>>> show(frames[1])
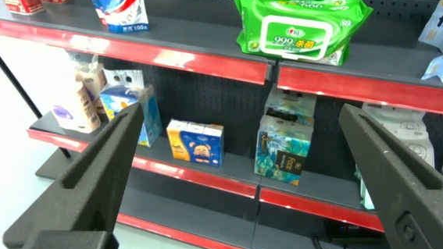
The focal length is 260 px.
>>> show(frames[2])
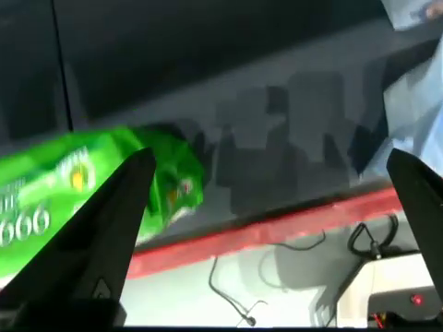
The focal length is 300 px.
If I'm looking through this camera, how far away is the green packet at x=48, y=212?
18.8 centimeters

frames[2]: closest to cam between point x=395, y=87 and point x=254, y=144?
point x=395, y=87

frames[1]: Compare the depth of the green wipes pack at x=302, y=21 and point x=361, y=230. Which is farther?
point x=361, y=230

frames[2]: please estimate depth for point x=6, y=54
36.0 centimeters

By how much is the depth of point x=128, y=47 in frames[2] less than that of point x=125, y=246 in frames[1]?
71.3 centimeters

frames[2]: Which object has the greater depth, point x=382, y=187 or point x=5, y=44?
point x=5, y=44

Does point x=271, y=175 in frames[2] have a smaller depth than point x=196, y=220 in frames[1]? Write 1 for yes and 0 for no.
1

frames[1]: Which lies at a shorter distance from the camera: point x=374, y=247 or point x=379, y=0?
point x=379, y=0

